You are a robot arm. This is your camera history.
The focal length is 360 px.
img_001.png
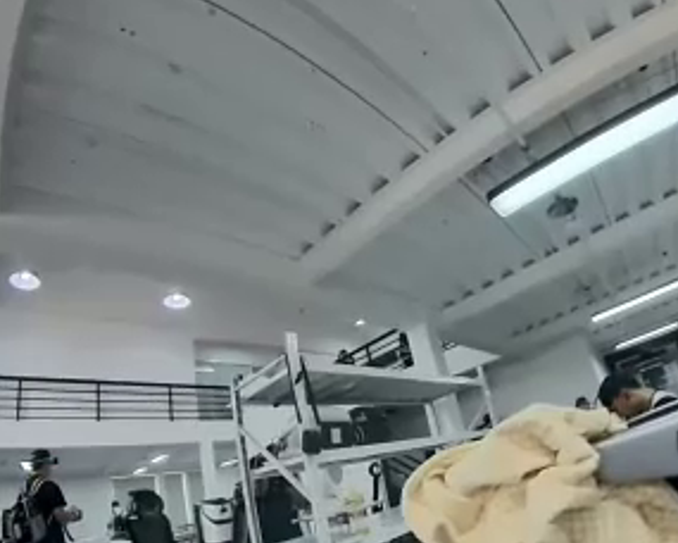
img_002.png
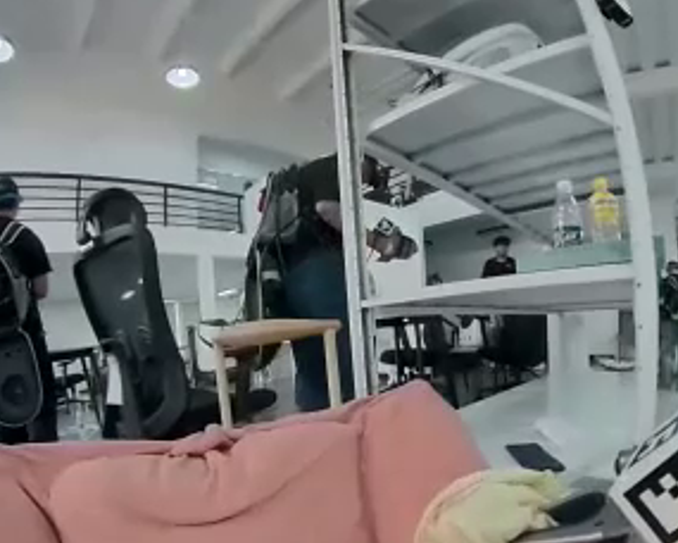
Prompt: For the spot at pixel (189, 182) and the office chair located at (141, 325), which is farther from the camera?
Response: That would be the spot at pixel (189, 182).

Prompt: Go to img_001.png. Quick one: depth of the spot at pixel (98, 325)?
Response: Somewhere near 6.77 meters.

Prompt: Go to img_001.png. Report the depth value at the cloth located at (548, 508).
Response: Maybe 0.14 meters.

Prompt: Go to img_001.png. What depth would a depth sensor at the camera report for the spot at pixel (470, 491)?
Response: I'd estimate 0.19 meters.

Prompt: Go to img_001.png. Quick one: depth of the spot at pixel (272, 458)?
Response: Somewhere near 1.54 meters.

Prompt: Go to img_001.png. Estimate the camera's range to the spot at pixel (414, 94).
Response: Its depth is about 1.74 meters.

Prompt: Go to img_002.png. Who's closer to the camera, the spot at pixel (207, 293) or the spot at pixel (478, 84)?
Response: It's the spot at pixel (478, 84).

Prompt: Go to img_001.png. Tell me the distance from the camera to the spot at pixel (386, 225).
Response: 2.27 meters from the camera.

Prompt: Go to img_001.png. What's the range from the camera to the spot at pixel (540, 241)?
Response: Looks like 3.02 meters.

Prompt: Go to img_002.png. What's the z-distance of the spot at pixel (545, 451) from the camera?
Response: I'd estimate 0.61 meters.

